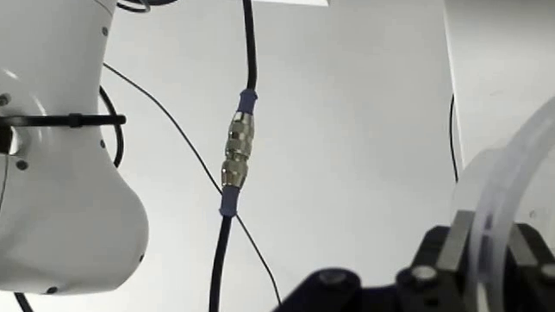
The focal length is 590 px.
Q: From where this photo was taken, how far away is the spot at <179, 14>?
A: 2.211 meters.
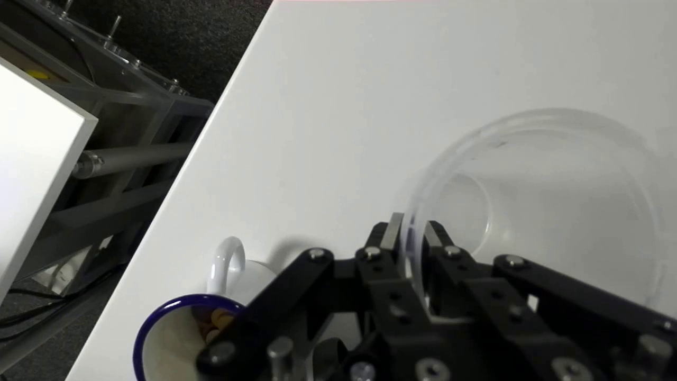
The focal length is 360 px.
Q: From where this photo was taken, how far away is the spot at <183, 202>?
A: 0.295 meters.
